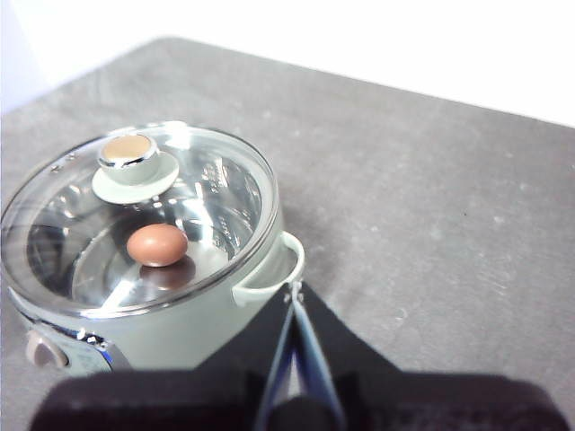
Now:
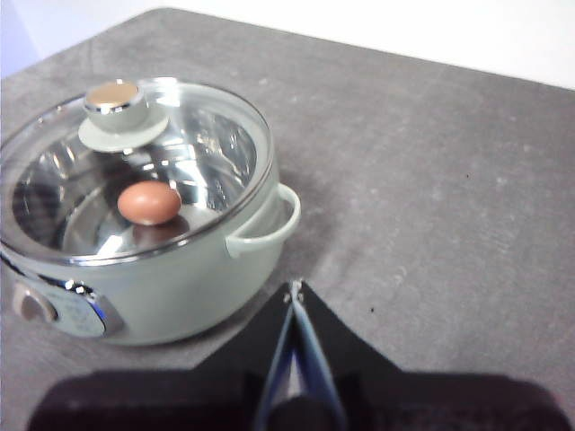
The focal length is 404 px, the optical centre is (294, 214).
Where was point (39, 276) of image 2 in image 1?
[52, 326]
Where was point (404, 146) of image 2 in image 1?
[404, 183]
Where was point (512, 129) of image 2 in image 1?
[509, 167]
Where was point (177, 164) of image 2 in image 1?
[184, 202]
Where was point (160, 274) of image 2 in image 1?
[169, 325]
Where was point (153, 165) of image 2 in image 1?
[160, 204]
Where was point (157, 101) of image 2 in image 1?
[166, 143]
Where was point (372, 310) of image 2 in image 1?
hidden
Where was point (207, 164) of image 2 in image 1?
[213, 203]
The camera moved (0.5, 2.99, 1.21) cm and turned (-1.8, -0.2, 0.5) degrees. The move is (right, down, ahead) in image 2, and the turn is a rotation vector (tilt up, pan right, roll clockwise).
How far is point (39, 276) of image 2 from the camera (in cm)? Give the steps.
Same point in image 1: (52, 326)
Lens distortion: small
Without the rotation = (52, 326) rotated by (1.8, 0.2, -0.5) degrees = (57, 314)
Parallax in y = 314 - 276 = 38 px
Pixels from centre = 314 - 214 = 100 px
Depth = (focal length * move down - pixels from centre * move ahead) / parallax = (404 * 2.99 - 100 * 1.21) / 38 = (1207.96 - 121) / 38 = 1086.96 / 38 = 28.6 cm
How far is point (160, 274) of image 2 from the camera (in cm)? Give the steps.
Same point in image 1: (169, 325)
Lens distortion: small
Without the rotation = (169, 325) rotated by (1.8, 0.2, -0.5) degrees = (172, 312)
Parallax in y = 312 - 274 = 38 px
Pixels from centre = 312 - 214 = 98 px
Depth = (focal length * move down - pixels from centre * move ahead) / parallax = (404 * 2.99 - 98 * 1.21) / 38 = (1207.96 - 118.58) / 38 = 1089.38 / 38 = 28.7 cm
